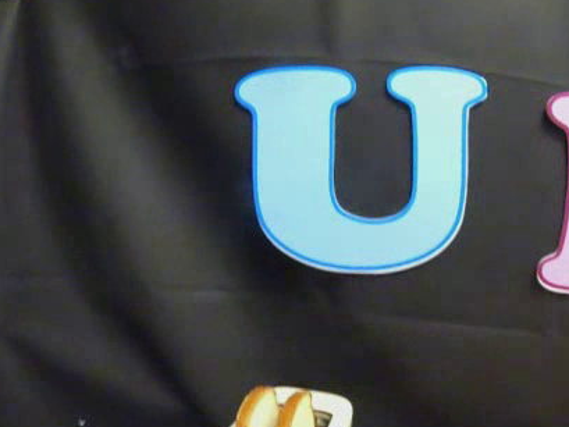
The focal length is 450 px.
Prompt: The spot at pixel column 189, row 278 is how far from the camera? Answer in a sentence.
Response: Along the camera's viewing axis, the spot at pixel column 189, row 278 is 0.625 m out.

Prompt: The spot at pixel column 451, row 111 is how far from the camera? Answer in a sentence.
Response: Along the camera's viewing axis, the spot at pixel column 451, row 111 is 0.541 m out.

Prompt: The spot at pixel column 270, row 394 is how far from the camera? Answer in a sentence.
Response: Along the camera's viewing axis, the spot at pixel column 270, row 394 is 0.437 m out.

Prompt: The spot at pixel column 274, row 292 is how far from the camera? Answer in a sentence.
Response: Along the camera's viewing axis, the spot at pixel column 274, row 292 is 0.602 m out.

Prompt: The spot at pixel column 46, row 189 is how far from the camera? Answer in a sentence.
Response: Along the camera's viewing axis, the spot at pixel column 46, row 189 is 0.667 m out.

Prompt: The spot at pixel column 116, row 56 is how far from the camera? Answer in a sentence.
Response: Along the camera's viewing axis, the spot at pixel column 116, row 56 is 0.647 m out.

